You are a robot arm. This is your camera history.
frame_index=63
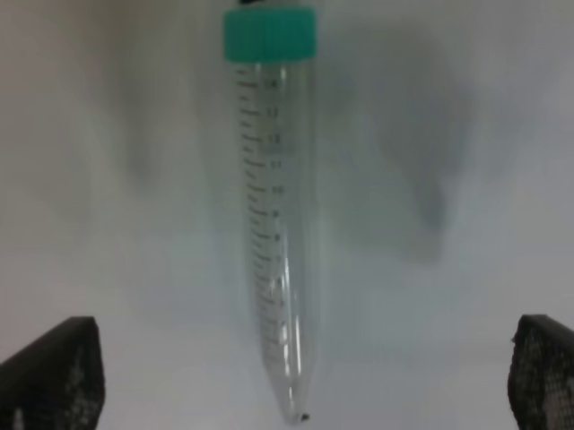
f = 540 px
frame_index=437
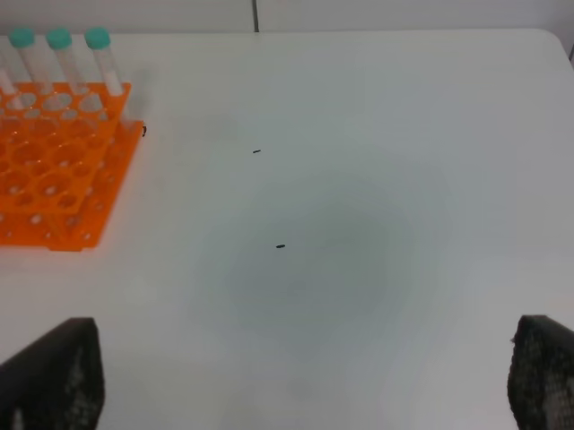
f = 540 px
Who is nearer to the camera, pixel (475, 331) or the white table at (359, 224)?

pixel (475, 331)

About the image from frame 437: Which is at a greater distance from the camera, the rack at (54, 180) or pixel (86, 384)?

the rack at (54, 180)

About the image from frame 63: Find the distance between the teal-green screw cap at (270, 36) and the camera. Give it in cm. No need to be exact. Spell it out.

thirteen centimetres

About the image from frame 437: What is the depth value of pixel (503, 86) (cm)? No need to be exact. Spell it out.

sixty-two centimetres

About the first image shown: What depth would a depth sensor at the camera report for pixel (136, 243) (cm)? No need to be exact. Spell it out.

sixteen centimetres

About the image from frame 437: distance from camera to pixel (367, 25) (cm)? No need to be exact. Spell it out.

seventy centimetres

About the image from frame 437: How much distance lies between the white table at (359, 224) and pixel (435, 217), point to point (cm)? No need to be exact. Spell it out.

seven centimetres

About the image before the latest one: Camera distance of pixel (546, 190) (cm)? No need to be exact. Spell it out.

sixteen centimetres

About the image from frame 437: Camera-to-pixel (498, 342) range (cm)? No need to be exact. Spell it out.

forty-one centimetres

